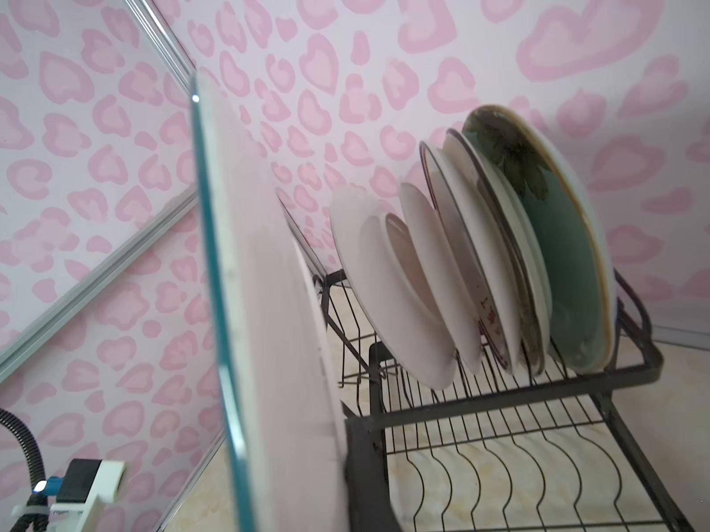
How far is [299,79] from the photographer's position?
482mm

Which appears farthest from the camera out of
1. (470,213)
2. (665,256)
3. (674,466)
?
(665,256)

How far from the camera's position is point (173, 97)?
568mm

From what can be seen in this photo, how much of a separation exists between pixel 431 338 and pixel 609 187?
306 mm

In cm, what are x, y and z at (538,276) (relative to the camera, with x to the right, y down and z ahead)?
(10.5, 0.6, 18.6)

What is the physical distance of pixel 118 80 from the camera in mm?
499

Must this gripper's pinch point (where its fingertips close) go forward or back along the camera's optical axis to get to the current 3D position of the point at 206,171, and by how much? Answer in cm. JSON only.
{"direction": "back", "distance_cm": 4.1}

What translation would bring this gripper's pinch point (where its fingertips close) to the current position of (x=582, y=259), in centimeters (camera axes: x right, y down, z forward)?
(12.8, -5.4, 7.5)

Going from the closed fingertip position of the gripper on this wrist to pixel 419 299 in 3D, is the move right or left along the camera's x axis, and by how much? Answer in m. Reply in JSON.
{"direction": "right", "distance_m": 0.059}

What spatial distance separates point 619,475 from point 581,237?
0.344 m

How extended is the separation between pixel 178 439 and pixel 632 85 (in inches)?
35.36

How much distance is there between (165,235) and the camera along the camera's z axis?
1.902 feet

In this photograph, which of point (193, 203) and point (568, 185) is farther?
point (193, 203)

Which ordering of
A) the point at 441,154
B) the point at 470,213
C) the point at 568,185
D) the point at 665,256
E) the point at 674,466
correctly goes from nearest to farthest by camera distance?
the point at 568,185 → the point at 470,213 → the point at 441,154 → the point at 674,466 → the point at 665,256

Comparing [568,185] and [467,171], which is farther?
[467,171]

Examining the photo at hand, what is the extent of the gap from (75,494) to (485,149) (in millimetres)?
429

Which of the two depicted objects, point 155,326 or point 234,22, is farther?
point 155,326

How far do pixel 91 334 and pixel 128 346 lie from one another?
2.59 inches

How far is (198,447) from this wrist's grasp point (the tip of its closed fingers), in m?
0.760

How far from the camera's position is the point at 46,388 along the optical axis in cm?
45.6

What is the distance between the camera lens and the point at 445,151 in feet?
0.774

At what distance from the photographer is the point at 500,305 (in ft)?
0.615

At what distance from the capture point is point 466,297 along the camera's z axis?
0.763 ft

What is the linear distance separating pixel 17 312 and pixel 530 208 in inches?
27.50

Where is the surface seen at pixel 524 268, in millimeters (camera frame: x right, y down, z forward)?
(94, 1, 178)

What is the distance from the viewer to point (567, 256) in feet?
0.594

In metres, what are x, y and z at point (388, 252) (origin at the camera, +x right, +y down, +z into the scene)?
(0.026, -0.010, 0.240)
